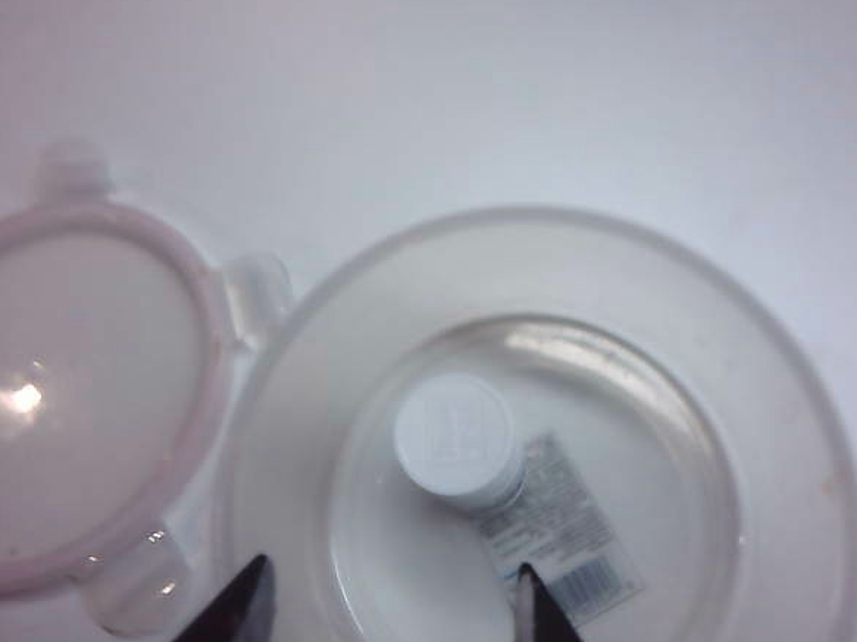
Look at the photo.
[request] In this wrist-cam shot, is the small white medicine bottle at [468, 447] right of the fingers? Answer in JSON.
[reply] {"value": true}
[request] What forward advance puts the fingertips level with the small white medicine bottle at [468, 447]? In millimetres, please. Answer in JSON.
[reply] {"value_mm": 64}
